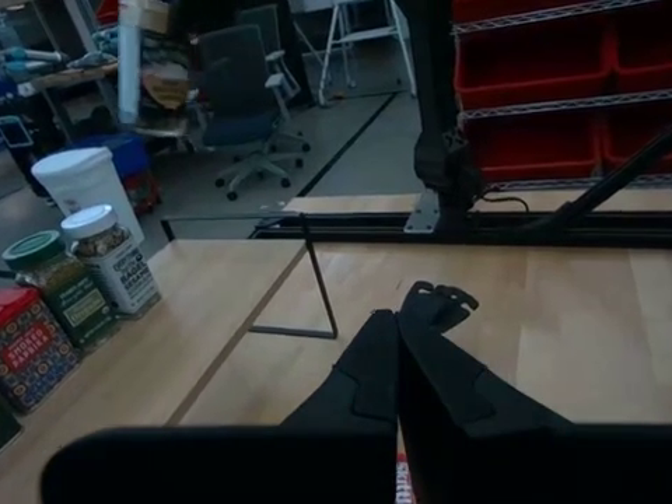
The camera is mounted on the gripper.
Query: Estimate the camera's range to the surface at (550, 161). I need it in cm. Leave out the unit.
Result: 193
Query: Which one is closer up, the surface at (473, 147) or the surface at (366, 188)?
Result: surface at (473, 147)
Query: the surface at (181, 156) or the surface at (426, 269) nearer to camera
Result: surface at (426, 269)
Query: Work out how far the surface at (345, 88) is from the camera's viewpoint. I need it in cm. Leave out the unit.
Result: 544
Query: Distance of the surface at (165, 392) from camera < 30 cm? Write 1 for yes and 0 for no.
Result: 0
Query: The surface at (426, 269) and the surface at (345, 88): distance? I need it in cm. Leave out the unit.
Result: 516
